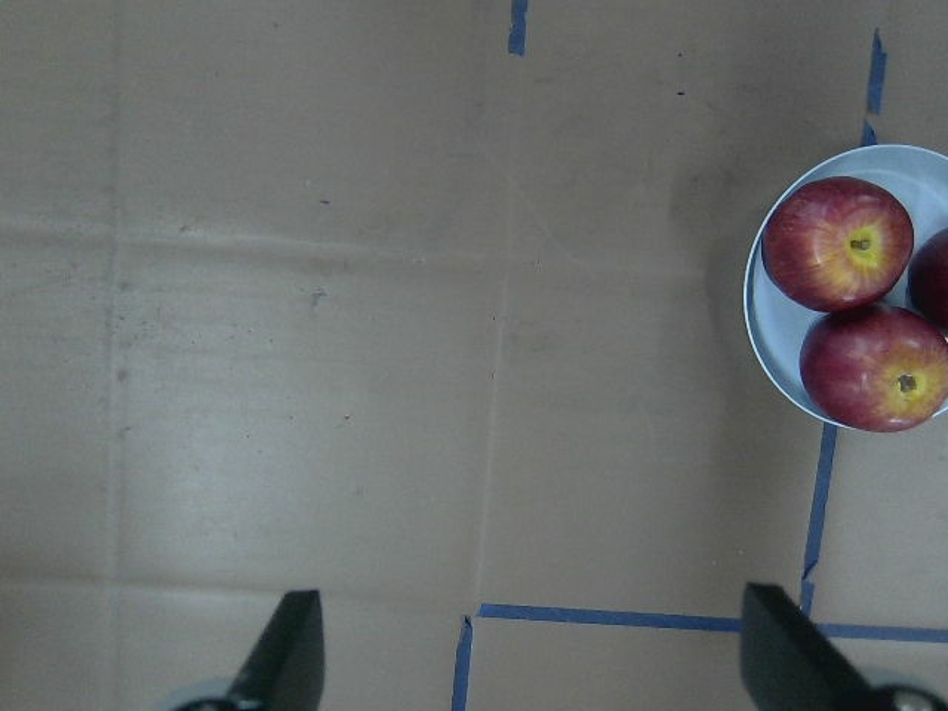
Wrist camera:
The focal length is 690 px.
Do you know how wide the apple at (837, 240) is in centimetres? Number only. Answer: 7.8
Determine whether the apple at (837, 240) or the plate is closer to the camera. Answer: apple
